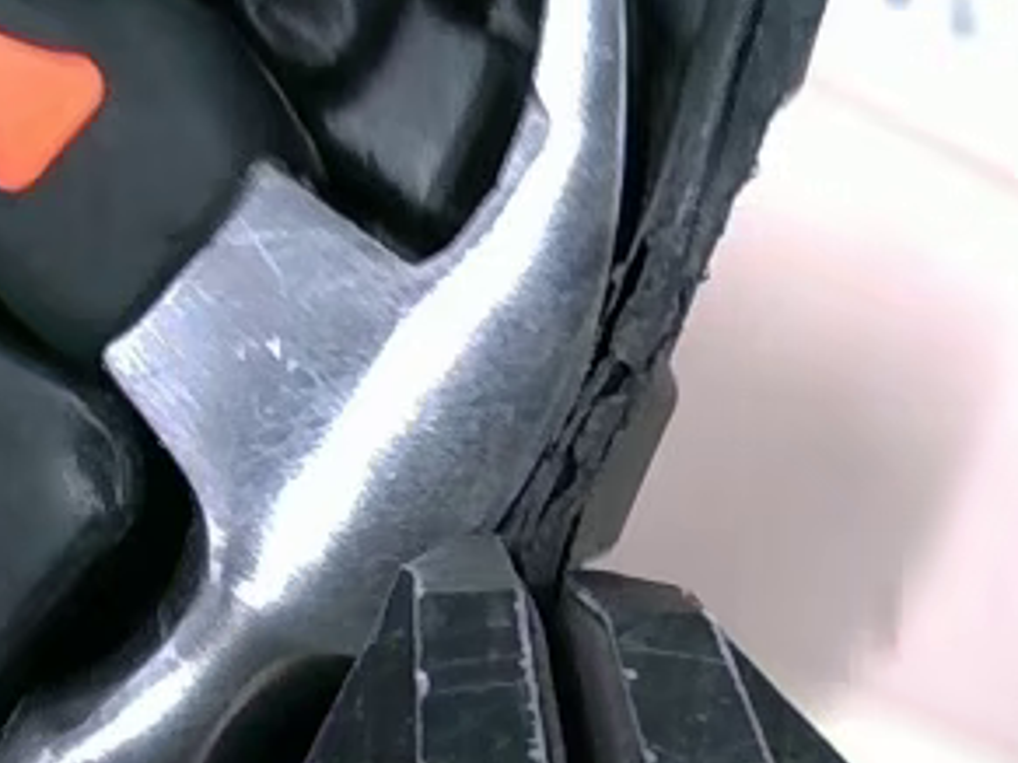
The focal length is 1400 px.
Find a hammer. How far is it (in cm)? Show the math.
Location: (355, 397)
Edges: (208, 242), (524, 479)
Size in pixels = sqrt((524 - 208)^2 + (479 - 242)^2) = 395 px
Real size: about 3.5 cm
Depth = focal length * real size / size in pixels = 1400 * 3.5 / 395 = 12.4 cm
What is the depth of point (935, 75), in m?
0.251
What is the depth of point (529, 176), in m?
0.120
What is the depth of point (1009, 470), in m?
0.208
